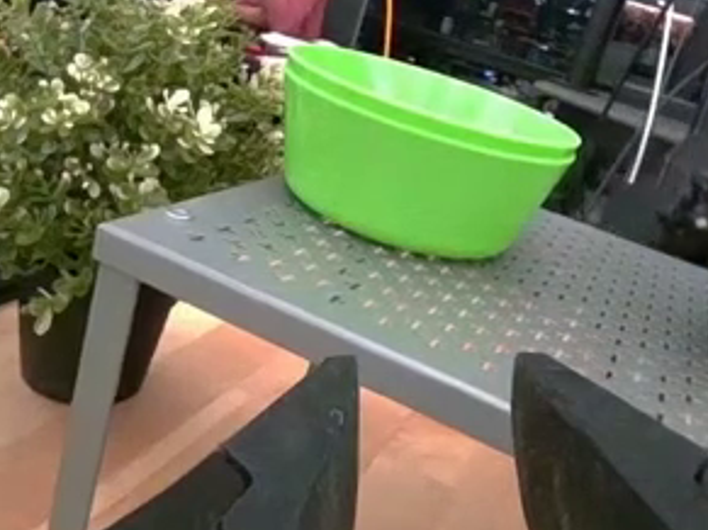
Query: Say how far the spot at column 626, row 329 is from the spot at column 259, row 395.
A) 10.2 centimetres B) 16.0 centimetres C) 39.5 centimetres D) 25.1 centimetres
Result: D
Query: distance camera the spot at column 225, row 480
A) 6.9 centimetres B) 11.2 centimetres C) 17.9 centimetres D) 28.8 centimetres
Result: A
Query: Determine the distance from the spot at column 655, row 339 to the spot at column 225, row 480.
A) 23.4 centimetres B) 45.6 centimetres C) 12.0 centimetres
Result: A
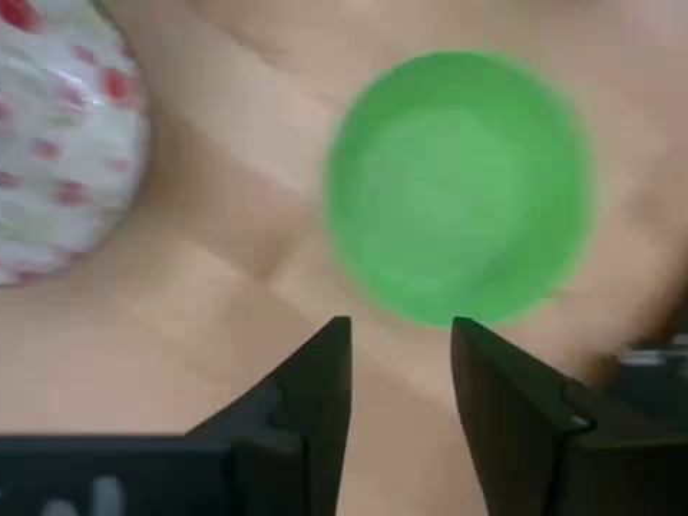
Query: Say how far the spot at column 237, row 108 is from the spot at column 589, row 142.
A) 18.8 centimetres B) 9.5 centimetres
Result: A
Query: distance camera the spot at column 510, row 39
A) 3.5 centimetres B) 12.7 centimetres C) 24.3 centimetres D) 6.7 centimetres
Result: C
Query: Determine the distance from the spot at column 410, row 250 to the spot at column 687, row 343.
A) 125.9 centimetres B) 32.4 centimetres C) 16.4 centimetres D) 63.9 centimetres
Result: C
